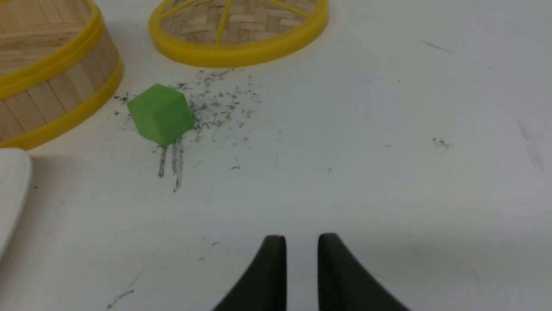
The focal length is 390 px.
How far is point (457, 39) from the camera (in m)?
0.409
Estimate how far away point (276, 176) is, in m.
0.291
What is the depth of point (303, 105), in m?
0.352
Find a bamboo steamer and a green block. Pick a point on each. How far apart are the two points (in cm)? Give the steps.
Bamboo steamer: at (60, 61), depth ≈ 32.9 cm
Green block: at (161, 115), depth ≈ 31.1 cm
Offset across the image ≈ 10.2 cm
Depth offset = 32.9 − 31.1 = 1.8 cm
Distance = √(offset across the image² + depth offset²) = √(10.2² + 1.8²) = 10.4 cm
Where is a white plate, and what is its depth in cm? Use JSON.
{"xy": [16, 164], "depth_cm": 29.5}
